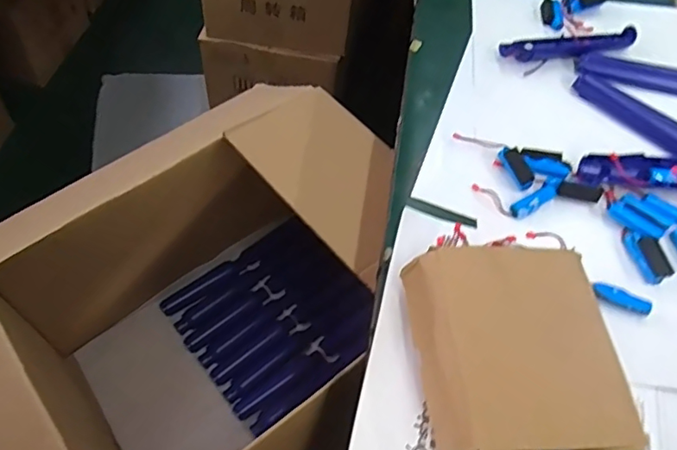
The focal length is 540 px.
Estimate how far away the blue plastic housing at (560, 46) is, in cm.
68.1
